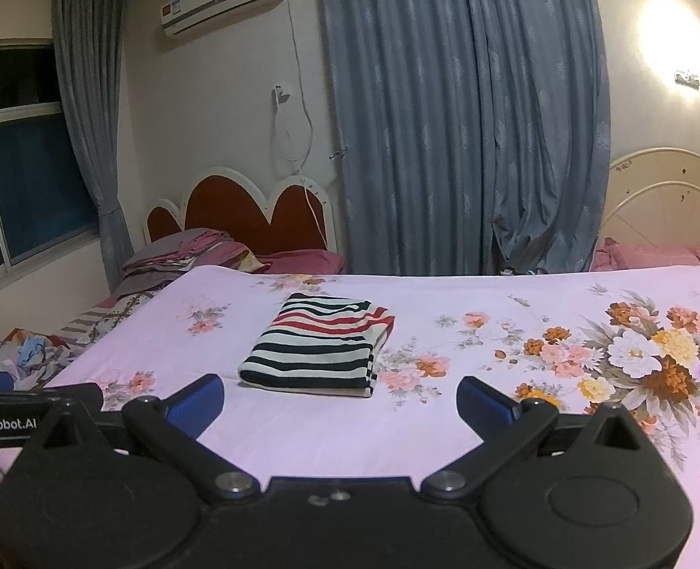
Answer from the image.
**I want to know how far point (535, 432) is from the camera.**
0.2 feet

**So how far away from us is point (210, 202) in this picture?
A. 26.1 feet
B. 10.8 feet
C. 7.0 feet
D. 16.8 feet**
C.

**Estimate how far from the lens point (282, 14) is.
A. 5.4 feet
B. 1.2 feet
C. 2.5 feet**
A.

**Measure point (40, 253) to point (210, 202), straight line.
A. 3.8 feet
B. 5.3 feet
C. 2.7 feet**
A.

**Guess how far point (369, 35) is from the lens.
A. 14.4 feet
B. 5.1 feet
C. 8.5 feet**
B.

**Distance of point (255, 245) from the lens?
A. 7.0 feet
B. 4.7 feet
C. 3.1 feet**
A.

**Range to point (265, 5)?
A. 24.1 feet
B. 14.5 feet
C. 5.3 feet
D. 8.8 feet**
C.

